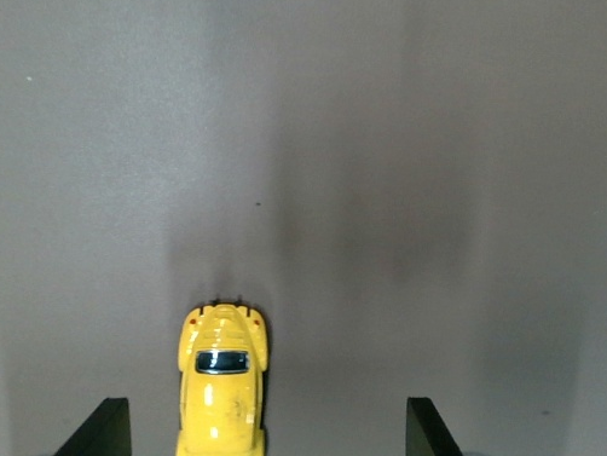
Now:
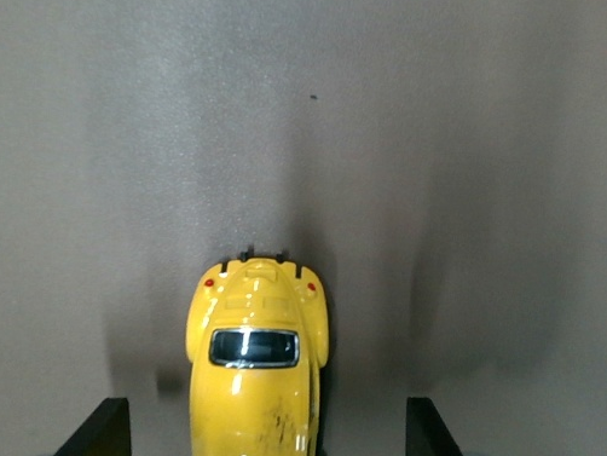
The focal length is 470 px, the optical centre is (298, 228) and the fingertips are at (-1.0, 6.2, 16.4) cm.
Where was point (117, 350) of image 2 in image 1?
[126, 363]
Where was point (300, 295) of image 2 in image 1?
[249, 328]
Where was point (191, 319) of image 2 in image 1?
[182, 344]
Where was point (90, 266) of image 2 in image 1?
[108, 308]
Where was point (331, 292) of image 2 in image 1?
[270, 323]
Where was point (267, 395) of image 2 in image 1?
[229, 390]
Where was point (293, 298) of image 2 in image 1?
[245, 330]
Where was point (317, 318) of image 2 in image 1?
[260, 341]
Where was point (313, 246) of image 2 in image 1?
[258, 293]
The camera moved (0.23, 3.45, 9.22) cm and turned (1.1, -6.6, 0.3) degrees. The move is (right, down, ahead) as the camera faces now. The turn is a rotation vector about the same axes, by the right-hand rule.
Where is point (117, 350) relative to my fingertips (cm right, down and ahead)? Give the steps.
Same point in image 1: (126, 363)
Lens distortion: small
With the camera's turn undone = (126, 363) rotated by (-1.1, 6.6, -0.3) degrees = (185, 369)
Parallax in x = 185 - 117 = 68 px
Pixels from centre = 185 - 298 = -113 px
Depth = (focal length * move right - pixels from centre * move ahead) / parallax = (470 * 0.23 - (-113) * 9.22) / 68 = (108.1 - (-1041.86)) / 68 = 1149.96 / 68 = 16.9 cm
Right of the camera = (x - centre x) * depth / focal length = (117 - 298) * 16.9 / 470 = -6.5 cm
Down from the camera = (y - centre y) * depth / focal length = (350 - 228) * 16.9 / 470 = 4.4 cm
Offset = (right, down, depth) - fingertips = (-6.5, 4.4, 16.9) - (-1.0, 6.2, 16.4) = (-5.5, -1.8, 0.5) cm
If I closed now, would that point be between the fingertips? no
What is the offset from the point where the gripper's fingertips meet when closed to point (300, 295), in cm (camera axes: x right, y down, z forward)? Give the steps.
Same point in image 1: (249, 328)
Lens distortion: small
With the camera's turn undone = (249, 328) rotated by (-1.1, 6.6, -0.3) degrees = (304, 337)
Parallax in y = 337 - 295 = 42 px
Pixels from centre = 337 - 228 = 109 px
Depth = (focal length * move down - pixels from centre * move ahead) / parallax = (470 * 3.45 - 109 * 9.22) / 42 = (1621.5 - 1004.98) / 42 = 616.52 / 42 = 14.7 cm
Right of the camera = (x - centre x) * depth / focal length = (300 - 298) * 14.7 / 470 = 0.1 cm
Down from the camera = (y - centre y) * depth / focal length = (295 - 228) * 14.7 / 470 = 2.1 cm
Offset = (right, down, depth) - fingertips = (0.1, 2.1, 14.7) - (-1.0, 6.2, 16.4) = (1.1, -4.1, -1.7) cm
If I closed now, would that point be between the fingertips? no
